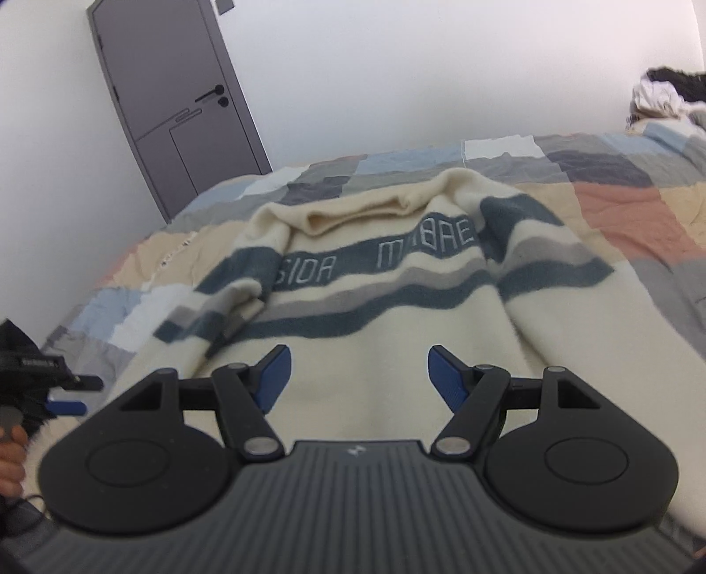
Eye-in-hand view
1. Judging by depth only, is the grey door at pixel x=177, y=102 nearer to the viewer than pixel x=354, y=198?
No
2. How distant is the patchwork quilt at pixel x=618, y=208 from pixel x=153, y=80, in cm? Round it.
206cm
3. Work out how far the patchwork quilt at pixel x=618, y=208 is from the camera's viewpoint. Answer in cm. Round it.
40cm
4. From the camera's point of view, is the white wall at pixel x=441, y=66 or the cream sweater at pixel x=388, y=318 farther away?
The white wall
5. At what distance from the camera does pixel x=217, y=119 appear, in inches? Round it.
56in
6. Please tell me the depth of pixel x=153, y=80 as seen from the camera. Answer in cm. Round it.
132cm
